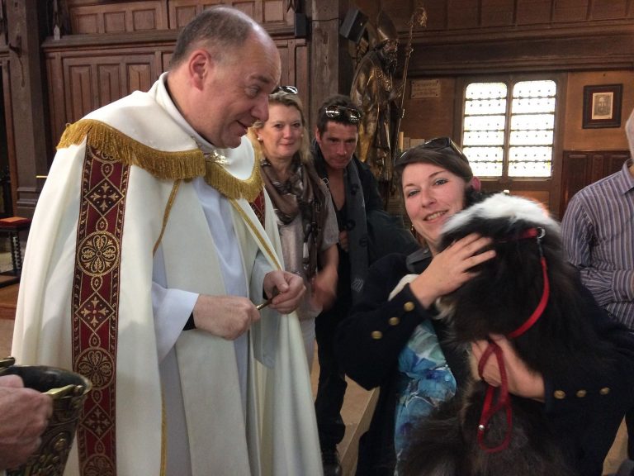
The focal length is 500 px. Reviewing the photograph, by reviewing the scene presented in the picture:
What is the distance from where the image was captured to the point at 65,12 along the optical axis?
20.1ft

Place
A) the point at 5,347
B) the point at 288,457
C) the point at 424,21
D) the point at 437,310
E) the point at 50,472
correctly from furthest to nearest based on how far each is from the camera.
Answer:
the point at 424,21 → the point at 5,347 → the point at 288,457 → the point at 437,310 → the point at 50,472

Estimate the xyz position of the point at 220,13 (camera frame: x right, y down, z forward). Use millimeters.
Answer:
(-259, -604, 1346)

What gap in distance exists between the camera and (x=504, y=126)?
9117mm

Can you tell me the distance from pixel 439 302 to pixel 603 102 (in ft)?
28.7

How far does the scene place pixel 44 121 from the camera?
20.9 ft

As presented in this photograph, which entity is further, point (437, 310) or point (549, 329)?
point (437, 310)

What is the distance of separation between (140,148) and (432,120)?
27.6ft

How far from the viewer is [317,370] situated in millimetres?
3721

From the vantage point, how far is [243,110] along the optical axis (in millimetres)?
1355

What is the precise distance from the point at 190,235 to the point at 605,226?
1.70 m

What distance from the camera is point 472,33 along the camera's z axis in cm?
842

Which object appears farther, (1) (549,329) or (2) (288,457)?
(2) (288,457)

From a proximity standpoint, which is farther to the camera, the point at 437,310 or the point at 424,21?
the point at 424,21

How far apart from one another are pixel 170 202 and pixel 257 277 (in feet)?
1.34

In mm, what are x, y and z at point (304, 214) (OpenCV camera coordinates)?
(-59, -108, 2297)

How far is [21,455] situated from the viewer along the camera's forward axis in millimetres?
819

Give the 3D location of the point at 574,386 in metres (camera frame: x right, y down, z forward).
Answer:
(0.52, 0.30, 1.02)

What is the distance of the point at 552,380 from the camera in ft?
3.33

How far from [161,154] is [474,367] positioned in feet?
3.09

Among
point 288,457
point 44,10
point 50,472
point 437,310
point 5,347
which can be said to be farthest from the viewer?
point 44,10

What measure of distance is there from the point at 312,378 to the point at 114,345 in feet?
8.15

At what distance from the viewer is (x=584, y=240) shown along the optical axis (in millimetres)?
2133
